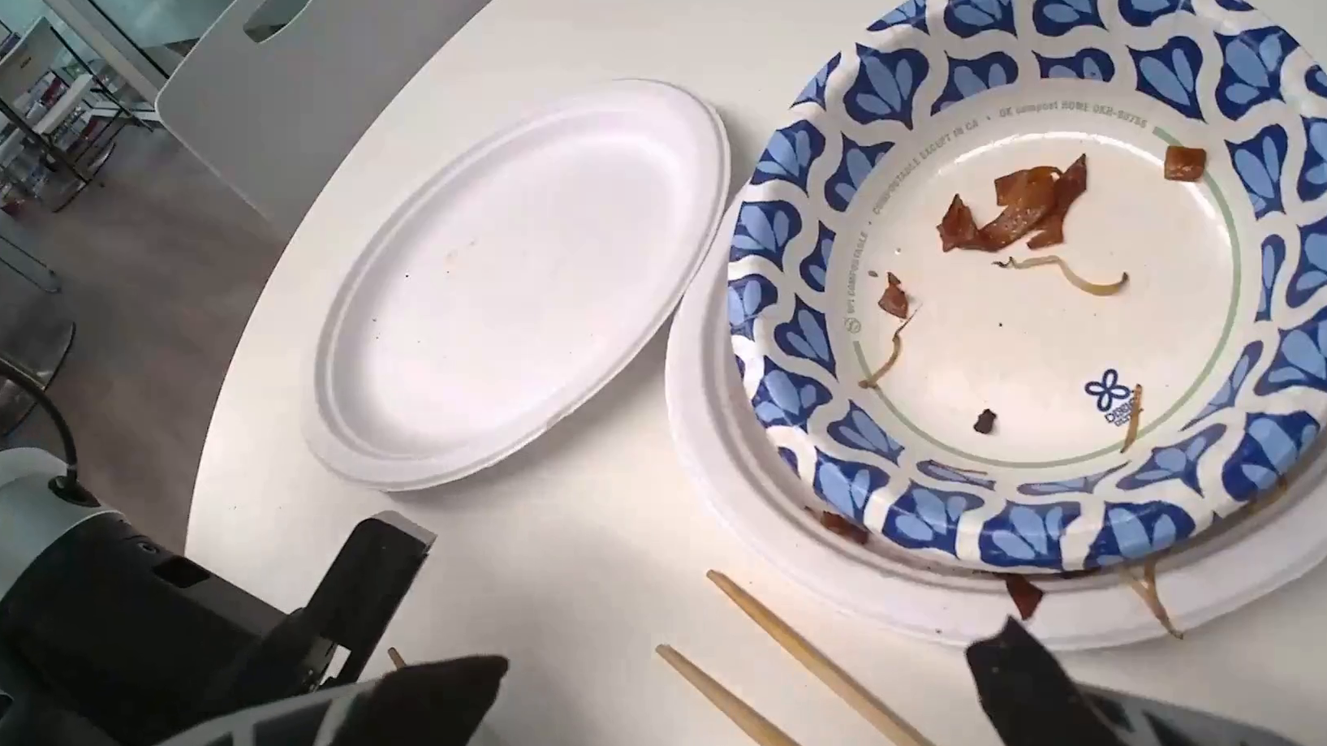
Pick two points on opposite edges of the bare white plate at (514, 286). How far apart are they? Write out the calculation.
Physical span ≈ 25.3 cm
Opposite edges: (314, 452), (717, 115)
Span in the image = √((717 - 314)² + (452 - 115)²) = 525 px
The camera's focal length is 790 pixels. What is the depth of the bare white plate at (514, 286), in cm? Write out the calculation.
Distance from the camera = focal length × physical span / span in the image = 790 × 25.3 / 525 = 38.1 cm
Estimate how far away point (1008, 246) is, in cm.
25.3
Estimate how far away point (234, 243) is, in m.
2.552
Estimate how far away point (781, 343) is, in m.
0.247
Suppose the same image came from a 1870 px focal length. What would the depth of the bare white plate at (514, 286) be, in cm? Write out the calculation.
Distance from the camera = focal length × physical span / span in the image = 1870 × 25.3 / 525 = 90.1 cm
